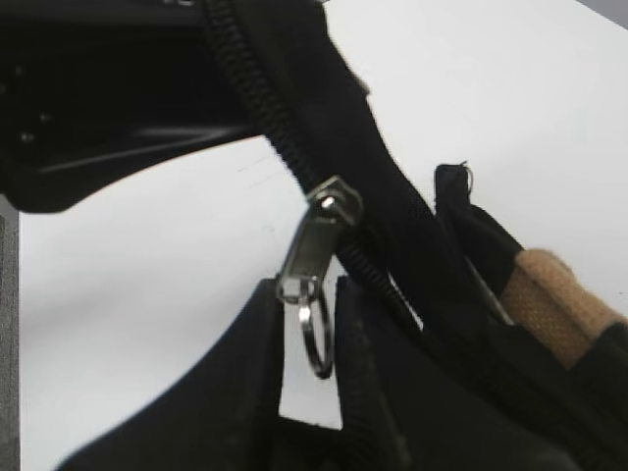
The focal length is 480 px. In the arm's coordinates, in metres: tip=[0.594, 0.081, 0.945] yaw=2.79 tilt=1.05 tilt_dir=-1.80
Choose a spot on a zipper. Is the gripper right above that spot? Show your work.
Zipper: pixel (319, 240)
Going straight down, the gripper lands at: (311, 318)
Offset right in the image ≈ 0.007 m
Offset up in the image ≈ 0.007 m
Image right, in the arm's axes = (cos(yaw), sin(yaw)) = (cos(2.79), sin(2.79)) = (-0.939, 0.344)
Image up, in the arm's axes = (-sin(yaw), cos(yaw)) = (-0.344, -0.939)
Move = offset right × image right + offset up × image up = 0.007 × (-0.939, 0.344) + 0.007 × (-0.344, -0.939) = (-0.009, -0.004) m
Target = tip + move = (0.594, 0.081) + (-0.009, -0.004) = (0.585, 0.077) m
Length of the move = √((-0.009)² + (-0.004)²) = 0.010 m
Lined up (within 0.02 m)? 0.010 < 0.02, so yes
